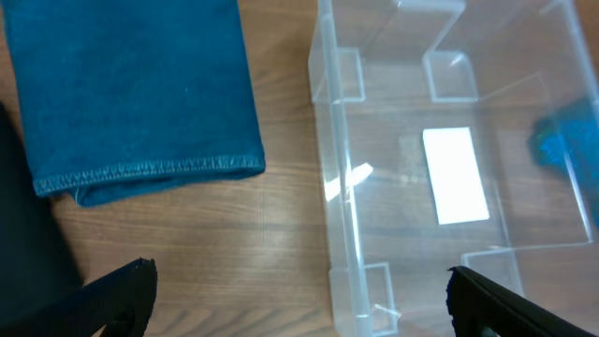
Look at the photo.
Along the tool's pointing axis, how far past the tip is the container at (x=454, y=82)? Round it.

The approach-axis offset between the TCP and the container at (x=454, y=82) is 0.37 meters.

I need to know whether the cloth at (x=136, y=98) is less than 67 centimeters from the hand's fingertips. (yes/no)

Yes

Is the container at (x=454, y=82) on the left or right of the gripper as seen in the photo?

Relative to the gripper, the container at (x=454, y=82) is on the right.

